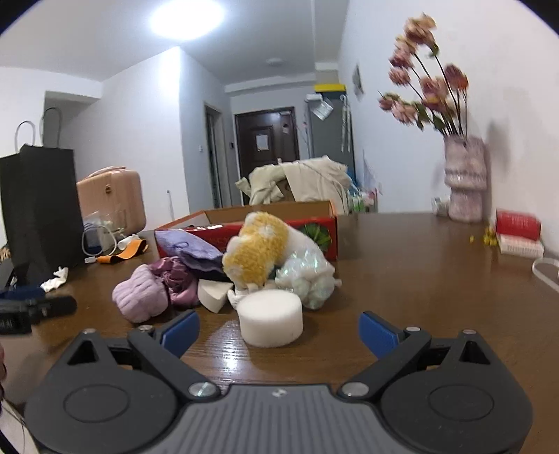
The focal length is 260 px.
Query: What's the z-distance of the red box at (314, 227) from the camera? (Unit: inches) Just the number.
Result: 15.5
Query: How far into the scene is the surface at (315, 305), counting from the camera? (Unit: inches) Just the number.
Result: 10.3
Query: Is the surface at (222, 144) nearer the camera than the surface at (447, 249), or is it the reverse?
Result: surface at (447, 249)
